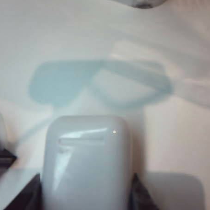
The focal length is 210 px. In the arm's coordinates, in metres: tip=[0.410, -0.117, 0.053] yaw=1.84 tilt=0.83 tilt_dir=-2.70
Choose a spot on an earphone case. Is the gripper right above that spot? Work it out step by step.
Earphone case: at (86, 162)
Spot straight below the gripper: (87, 183)
Gap right in the picture: about 0.000 m
Gap up in the picture: about 0.009 m
Picture right, in the arm's axes = (cos(yaw), sin(yaw)) = (cos(1.84), sin(1.84)) = (-0.266, 0.964)
Picture up, in the arm's axes = (-sin(yaw), cos(yaw)) = (-0.964, -0.266)
Move = gap right * picture right + gap up * picture up = 0.000 * (-0.266, 0.964) + 0.009 * (-0.964, -0.266) = (-0.009, -0.002) m
New position = tip + move = (0.410, -0.117) + (-0.009, -0.002) = (0.401, -0.119) m
Distance to move = sqrt((-0.009)^2 + (-0.002)^2) = 0.009 m
Lined up (within 0.02 m)? 0.009 < 0.02, so yes
